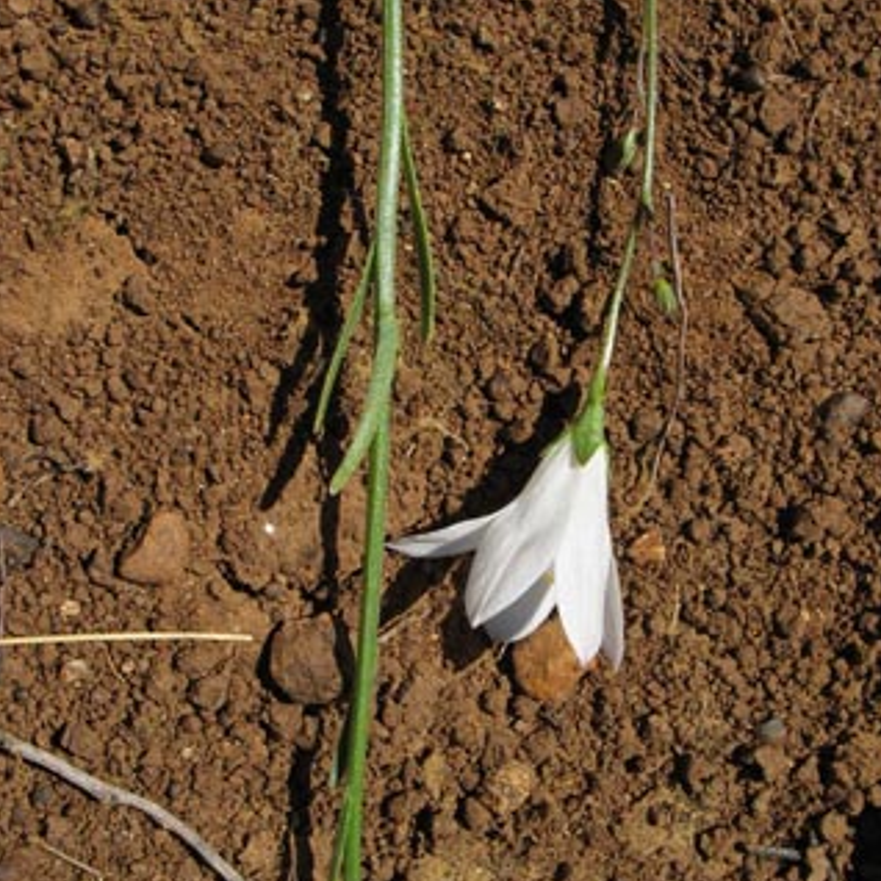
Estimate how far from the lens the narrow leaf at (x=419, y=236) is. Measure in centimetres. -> 20.7
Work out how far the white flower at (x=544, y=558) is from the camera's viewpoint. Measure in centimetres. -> 20.3
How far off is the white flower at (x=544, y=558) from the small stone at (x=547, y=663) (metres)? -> 0.017
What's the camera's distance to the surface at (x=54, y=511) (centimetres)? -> 22.2
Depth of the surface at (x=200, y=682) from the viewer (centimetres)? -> 21.8
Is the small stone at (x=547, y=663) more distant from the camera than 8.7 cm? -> yes
